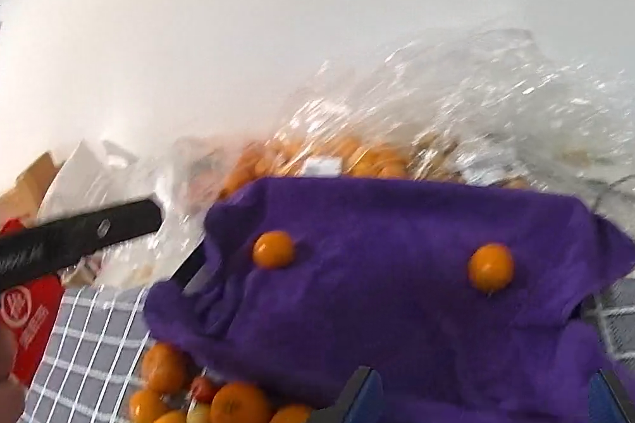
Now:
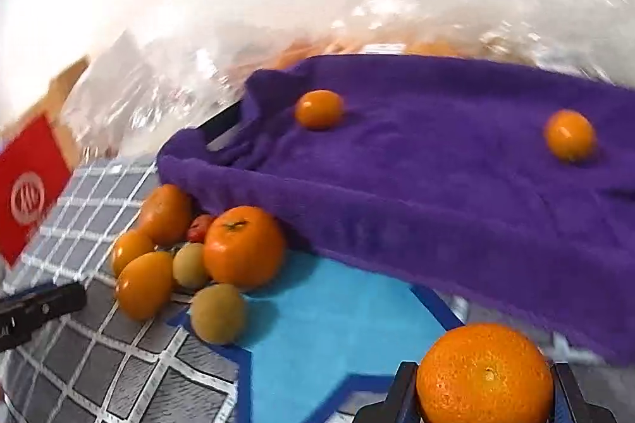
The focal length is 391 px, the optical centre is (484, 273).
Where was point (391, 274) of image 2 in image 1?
out of view
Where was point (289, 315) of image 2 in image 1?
out of view
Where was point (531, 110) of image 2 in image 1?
[461, 227]
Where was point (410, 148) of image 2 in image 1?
[356, 290]
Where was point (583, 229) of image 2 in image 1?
[501, 369]
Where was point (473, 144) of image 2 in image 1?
[409, 280]
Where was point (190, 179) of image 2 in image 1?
[179, 343]
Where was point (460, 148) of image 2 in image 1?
[398, 286]
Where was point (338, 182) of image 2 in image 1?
[301, 334]
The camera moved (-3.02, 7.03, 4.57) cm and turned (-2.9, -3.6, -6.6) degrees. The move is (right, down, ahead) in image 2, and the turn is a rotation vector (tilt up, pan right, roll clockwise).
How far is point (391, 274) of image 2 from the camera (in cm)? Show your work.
Same point in image 1: out of view, so can't triangulate
Depth ≈ 17.1 cm
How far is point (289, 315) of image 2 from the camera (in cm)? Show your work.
Same point in image 1: out of view, so can't triangulate
Depth ≈ 15.8 cm
